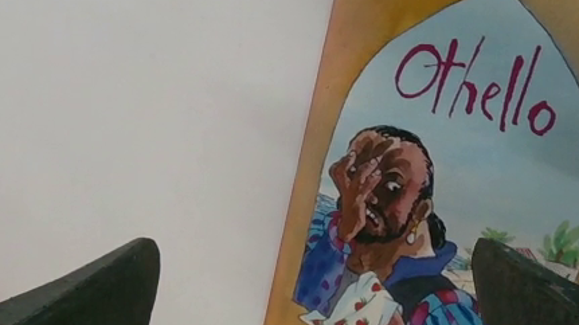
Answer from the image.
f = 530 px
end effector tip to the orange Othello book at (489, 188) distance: 7 centimetres
